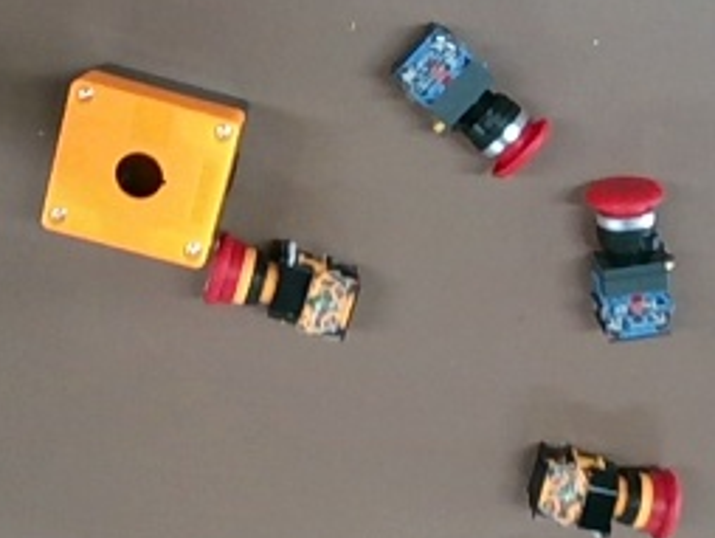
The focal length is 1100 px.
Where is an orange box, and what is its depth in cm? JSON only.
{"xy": [150, 147], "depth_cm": 49.4}
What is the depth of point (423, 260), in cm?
57.0
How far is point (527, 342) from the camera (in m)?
0.581
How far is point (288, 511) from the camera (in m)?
0.605
